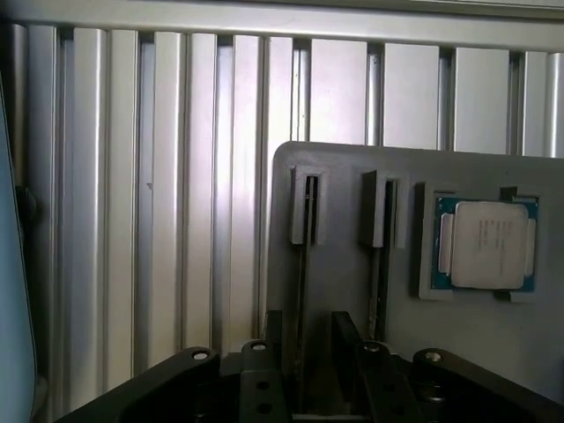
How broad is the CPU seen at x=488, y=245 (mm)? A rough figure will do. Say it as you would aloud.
Fifty millimetres

